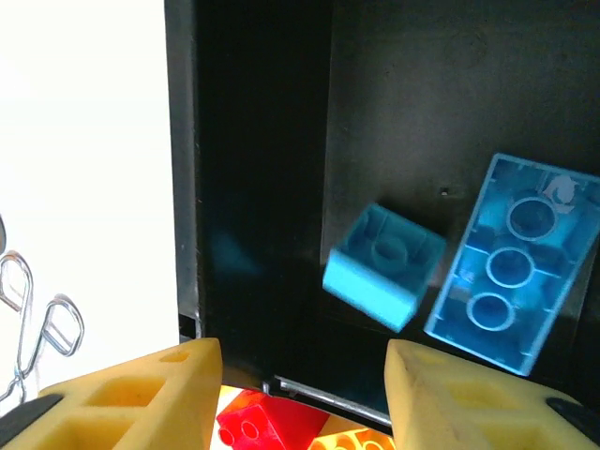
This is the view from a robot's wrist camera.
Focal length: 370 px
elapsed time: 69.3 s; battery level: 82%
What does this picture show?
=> A yellow two-fingered gripper is held over a black bin with two blue toy bricks in it.
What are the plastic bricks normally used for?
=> Building toy structures
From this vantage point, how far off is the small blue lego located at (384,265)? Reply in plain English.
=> It's about 0.124 m away.
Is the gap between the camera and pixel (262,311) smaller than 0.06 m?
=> No
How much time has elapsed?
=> 69.3 s
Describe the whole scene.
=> A black bin holds two blue toy bricks, one short and one longer, with their hollow undersides visible. Two yellow gripper fingers reach in from the bottom of the view, with a red brick and an orange-yellow one between them outside the bin. To the left is a bright white surface with a metal object that has looped handles.
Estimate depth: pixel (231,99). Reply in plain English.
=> Roughly 0.097 m from the viewpoint.
